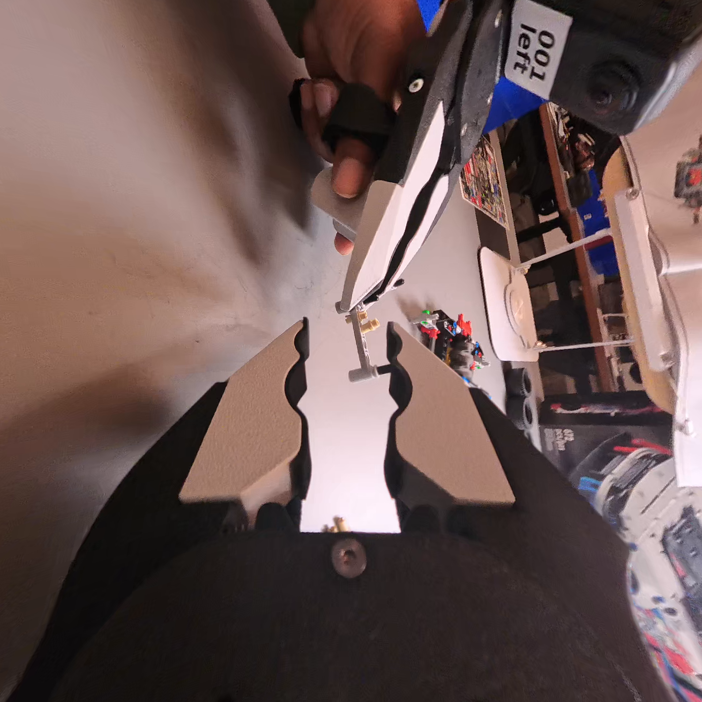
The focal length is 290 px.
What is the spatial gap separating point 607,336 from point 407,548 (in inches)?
71.04

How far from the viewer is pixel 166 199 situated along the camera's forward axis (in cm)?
14.2

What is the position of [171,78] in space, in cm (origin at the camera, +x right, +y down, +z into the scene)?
(-9.3, -14.2, 15.3)

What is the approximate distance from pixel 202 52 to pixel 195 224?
0.350 feet

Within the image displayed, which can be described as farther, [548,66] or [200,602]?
[548,66]

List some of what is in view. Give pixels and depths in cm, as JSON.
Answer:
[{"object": "model", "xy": [452, 339], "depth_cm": 29.9}, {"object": "set box", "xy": [607, 437], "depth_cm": 43.0}, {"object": "beam", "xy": [360, 343], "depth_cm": 16.0}, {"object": "white tray", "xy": [505, 304], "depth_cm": 45.7}]

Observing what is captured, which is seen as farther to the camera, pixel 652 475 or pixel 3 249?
pixel 652 475

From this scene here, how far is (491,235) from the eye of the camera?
47.8cm

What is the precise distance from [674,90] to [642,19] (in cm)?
3.2

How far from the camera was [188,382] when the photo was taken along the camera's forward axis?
0.136 m

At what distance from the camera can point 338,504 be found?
0.605 ft

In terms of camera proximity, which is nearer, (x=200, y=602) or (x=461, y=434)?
(x=200, y=602)

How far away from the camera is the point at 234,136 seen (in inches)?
6.85

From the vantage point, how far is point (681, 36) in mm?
109

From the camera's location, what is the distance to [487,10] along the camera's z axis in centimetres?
12.3

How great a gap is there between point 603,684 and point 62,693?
2.71 inches

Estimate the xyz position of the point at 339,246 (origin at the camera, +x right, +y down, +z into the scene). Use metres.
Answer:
(-0.007, -0.069, 0.194)

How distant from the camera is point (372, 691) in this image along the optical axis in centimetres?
3.7
